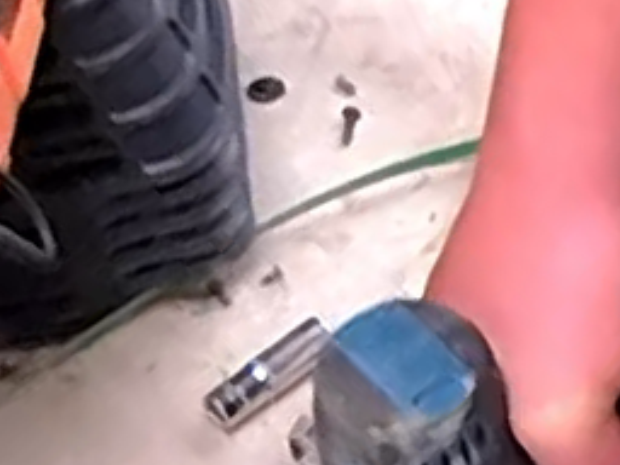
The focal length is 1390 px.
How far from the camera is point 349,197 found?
860 millimetres

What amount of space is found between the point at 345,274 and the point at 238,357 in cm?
8.5

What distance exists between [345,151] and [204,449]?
0.840ft

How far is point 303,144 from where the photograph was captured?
0.91 m

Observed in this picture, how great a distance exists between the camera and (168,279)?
787 mm

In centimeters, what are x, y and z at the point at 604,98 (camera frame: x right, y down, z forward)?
(7.5, -3.4, 35.1)

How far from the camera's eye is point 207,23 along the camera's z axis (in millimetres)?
768

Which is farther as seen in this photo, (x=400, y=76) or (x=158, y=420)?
(x=400, y=76)

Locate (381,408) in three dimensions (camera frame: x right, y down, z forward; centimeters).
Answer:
(1.8, 4.3, 34.1)

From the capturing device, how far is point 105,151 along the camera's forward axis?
716mm

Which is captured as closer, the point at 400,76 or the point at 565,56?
the point at 565,56

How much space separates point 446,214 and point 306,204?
0.284ft

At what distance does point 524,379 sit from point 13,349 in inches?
18.67

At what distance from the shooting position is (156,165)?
712 millimetres

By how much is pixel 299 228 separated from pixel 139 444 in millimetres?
176

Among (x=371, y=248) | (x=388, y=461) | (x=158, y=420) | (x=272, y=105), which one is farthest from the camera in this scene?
(x=272, y=105)

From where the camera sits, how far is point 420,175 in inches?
34.20

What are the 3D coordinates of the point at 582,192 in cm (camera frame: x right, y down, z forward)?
(7.1, -1.0, 35.7)

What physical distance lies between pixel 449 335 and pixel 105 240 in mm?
420

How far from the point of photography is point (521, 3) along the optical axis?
361mm

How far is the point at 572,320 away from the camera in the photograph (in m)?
0.36

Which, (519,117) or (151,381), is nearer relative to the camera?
(519,117)

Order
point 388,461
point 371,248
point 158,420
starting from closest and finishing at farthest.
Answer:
1. point 388,461
2. point 158,420
3. point 371,248
